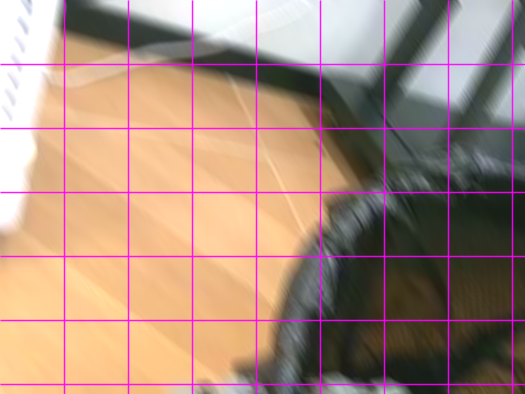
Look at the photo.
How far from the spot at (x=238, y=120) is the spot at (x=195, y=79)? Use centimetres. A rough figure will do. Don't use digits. twelve centimetres
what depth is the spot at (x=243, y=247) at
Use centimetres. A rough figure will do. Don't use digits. seventy centimetres
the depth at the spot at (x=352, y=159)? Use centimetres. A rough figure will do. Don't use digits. one hundred three centimetres
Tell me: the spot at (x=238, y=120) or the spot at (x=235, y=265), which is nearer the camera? the spot at (x=235, y=265)
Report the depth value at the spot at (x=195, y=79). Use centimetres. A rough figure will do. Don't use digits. one hundred centimetres
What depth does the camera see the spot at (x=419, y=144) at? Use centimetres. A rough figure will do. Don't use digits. ninety-seven centimetres
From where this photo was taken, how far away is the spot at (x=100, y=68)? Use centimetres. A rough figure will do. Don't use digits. eighty-eight centimetres
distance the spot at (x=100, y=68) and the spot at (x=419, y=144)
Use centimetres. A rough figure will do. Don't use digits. fifty-four centimetres
